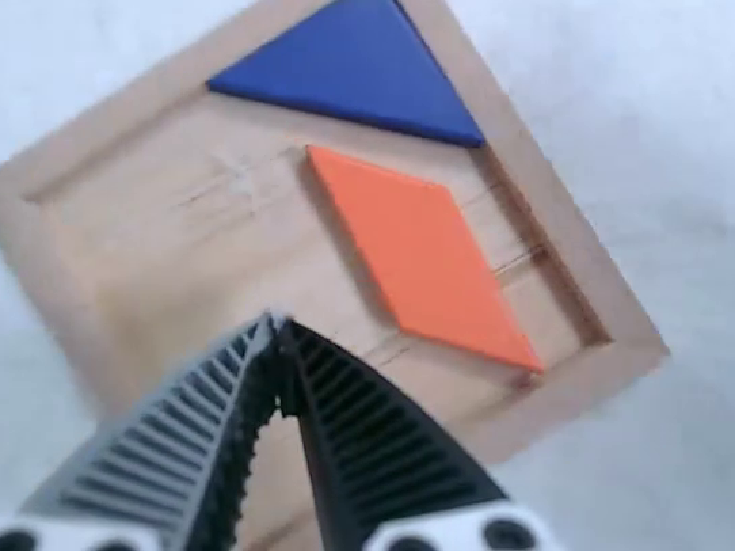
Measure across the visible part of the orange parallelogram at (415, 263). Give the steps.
Real span ≈ 2.6 cm
Endpoints: (377, 284), (471, 233)
Span in the image = √((471 − 377)² + (284 − 233)²) = 107 px
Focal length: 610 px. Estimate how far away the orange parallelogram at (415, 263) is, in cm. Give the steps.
Depth = focal length × real span / span in the image = 610 × 2.6 / 107 = 14.8 cm
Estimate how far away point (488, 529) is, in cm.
7.5
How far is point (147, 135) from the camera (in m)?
0.15
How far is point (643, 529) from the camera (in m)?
0.14
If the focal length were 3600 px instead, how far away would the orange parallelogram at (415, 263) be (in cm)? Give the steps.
Depth = focal length × real span / span in the image = 3600 × 2.6 / 107 = 87.5 cm
